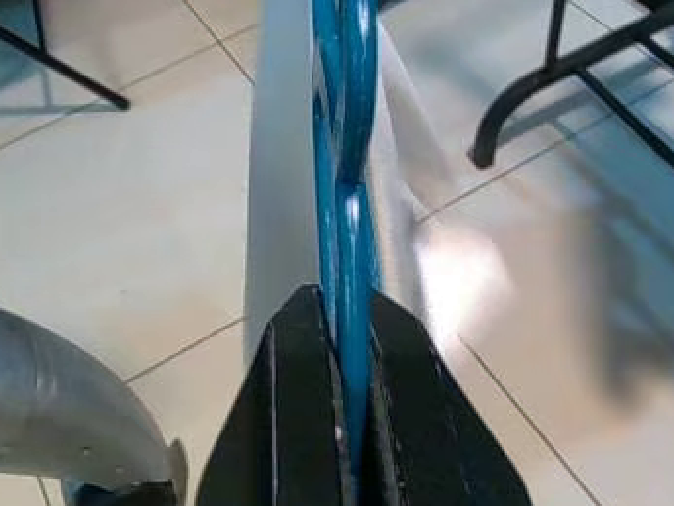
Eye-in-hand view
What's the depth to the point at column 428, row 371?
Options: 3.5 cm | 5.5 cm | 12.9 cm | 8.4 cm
8.4 cm

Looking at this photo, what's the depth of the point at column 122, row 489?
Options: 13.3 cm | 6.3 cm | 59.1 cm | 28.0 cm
59.1 cm

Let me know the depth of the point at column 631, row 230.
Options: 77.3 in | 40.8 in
40.8 in

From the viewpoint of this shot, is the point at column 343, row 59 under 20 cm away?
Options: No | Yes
Yes

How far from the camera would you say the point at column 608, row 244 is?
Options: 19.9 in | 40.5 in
40.5 in

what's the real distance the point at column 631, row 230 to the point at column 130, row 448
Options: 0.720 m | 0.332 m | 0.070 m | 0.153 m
0.720 m

